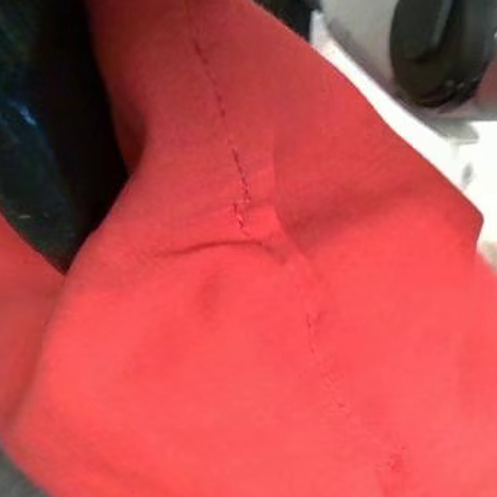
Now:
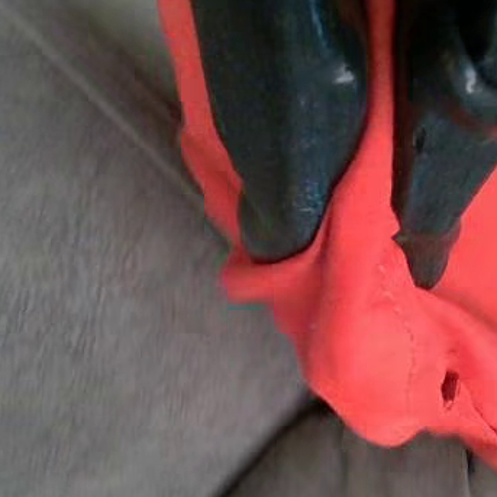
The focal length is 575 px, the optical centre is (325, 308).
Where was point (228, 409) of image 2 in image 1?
out of view
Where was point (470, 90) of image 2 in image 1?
moved
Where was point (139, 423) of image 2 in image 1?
out of view
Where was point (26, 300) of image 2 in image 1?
out of view
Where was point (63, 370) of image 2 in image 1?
out of view
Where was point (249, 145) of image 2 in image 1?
on the gripper
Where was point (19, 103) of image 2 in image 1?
out of view
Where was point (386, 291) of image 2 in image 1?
moved
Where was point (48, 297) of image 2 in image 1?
out of view
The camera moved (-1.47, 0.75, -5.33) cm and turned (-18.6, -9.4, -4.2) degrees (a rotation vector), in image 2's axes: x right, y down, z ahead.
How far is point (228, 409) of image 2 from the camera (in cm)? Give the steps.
Match in image 1: out of view, so can't triangulate
Depth by eye ≈ 26.0 cm
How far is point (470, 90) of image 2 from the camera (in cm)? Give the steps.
Match in image 1: it moved, so can't triangulate
Depth by eye ≈ 5.5 cm
